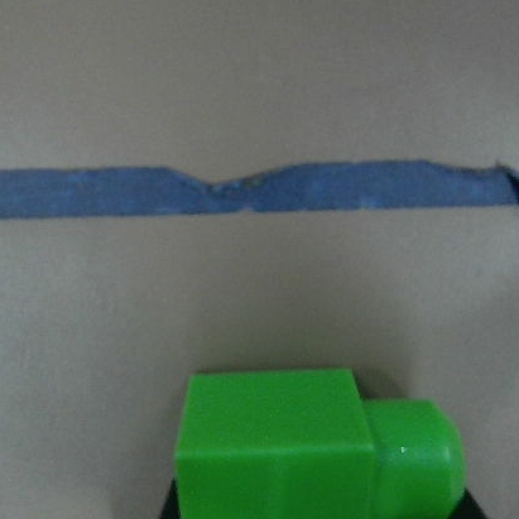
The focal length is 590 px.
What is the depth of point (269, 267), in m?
0.129
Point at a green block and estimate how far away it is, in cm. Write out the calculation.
Location: (293, 469)
Edge pixels: (177, 484), (462, 484)
Span in the image = 462 − 177 = 285 px
Physical span ≈ 5.9 cm
Depth = focal length × physical span / span in the image = 590 × 5.9 / 285 = 12.2 cm
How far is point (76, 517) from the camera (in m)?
0.152
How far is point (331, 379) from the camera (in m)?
0.132
